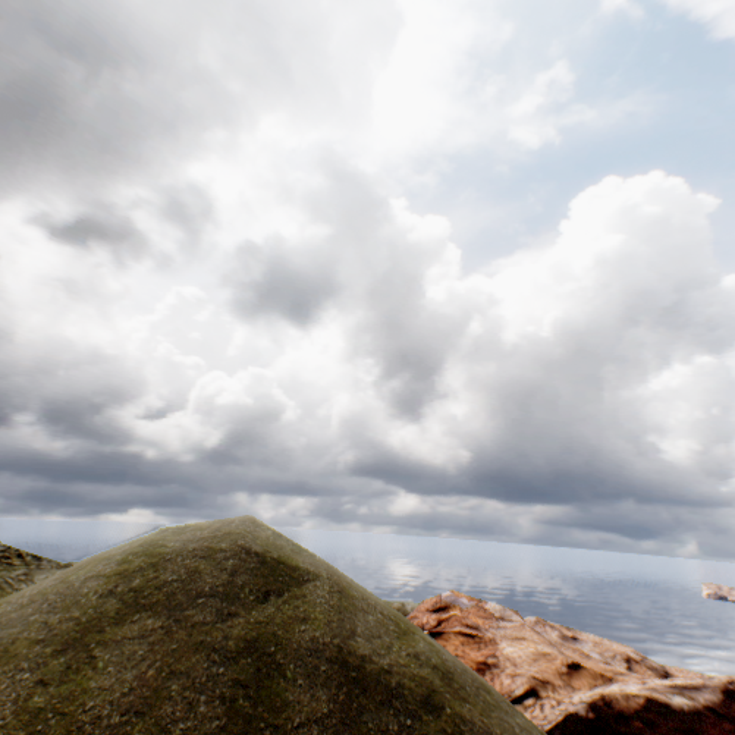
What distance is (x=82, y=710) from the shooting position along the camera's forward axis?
21.1 ft

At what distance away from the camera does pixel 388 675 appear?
26.8ft

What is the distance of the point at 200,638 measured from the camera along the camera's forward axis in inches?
308

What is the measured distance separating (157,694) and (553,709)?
1315 centimetres

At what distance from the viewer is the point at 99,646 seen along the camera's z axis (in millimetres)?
7544

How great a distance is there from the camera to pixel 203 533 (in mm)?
11231

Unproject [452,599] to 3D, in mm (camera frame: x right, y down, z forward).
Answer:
(4886, 14338, 29172)

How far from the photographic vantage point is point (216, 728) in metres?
6.50

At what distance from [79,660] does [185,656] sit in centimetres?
168

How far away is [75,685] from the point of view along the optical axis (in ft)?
22.4

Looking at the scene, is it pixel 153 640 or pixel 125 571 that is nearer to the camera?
pixel 153 640

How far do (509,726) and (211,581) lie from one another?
6.14m

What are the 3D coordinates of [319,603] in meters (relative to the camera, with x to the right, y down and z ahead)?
(-1.04, 4.80, 9.35)

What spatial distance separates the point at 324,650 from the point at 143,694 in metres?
2.91

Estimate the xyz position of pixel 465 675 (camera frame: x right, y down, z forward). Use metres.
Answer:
(1.93, 6.45, 9.98)

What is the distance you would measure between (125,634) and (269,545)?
153 inches

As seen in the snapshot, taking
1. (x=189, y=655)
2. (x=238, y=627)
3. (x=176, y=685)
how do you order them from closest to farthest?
(x=176, y=685) < (x=189, y=655) < (x=238, y=627)

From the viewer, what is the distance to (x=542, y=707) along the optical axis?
15.2 meters

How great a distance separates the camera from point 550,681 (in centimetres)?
1647

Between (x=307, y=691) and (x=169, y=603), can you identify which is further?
(x=169, y=603)

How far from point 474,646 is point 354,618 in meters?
12.5

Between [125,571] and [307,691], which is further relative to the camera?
[125,571]

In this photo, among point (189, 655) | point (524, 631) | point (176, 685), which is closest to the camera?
point (176, 685)
